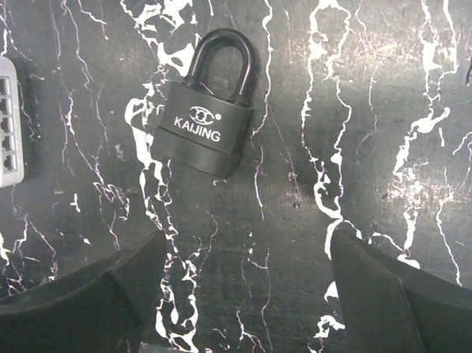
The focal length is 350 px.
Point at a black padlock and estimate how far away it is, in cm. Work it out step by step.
Pixel: (199, 135)
Opposite edges: (191, 167), (232, 29)
Size in the image = √((232 − 191)² + (167 − 29)²) = 144 px
True size ≈ 8.8 cm
Distance = focal length × true size ÷ size in the image = 350 × 8.8 ÷ 144 = 21.4 cm
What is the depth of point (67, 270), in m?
0.310
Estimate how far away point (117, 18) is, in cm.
23.7
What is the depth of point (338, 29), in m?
0.207
